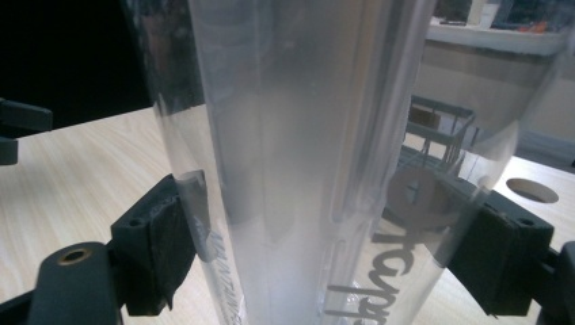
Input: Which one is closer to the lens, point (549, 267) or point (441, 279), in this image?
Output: Point (549, 267)
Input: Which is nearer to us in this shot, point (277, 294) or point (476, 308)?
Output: Point (277, 294)
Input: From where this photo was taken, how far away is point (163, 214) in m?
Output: 0.070m
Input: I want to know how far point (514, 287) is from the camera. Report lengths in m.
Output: 0.069m
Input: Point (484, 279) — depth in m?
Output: 0.073m
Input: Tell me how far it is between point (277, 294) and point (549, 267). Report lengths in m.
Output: 0.062m
